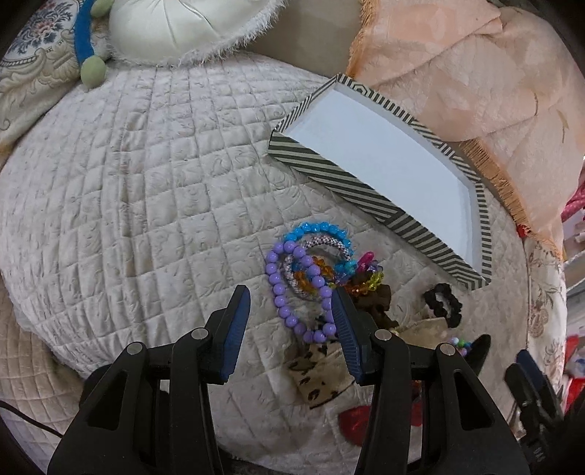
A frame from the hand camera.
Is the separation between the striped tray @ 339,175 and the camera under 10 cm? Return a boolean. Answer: False
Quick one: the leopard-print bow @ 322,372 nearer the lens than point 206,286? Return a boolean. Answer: True
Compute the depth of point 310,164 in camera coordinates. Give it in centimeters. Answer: Approximately 21.2 cm
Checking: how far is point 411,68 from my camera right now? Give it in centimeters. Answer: Approximately 27.0 cm
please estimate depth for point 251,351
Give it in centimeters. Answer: Approximately 15.1 cm
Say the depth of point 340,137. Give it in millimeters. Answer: Approximately 269 mm
